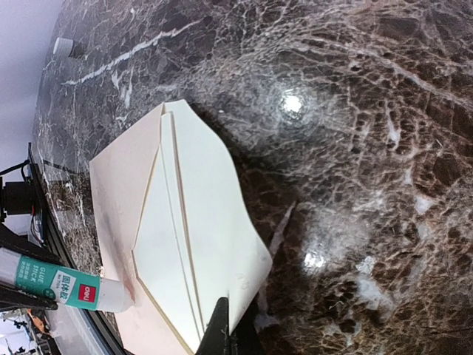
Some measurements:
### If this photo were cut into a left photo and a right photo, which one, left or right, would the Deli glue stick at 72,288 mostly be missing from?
right

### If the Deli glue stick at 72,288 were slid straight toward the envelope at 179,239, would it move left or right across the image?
right

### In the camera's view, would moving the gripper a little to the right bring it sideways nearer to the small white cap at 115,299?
no

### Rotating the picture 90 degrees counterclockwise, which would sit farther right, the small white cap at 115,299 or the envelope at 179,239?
the small white cap

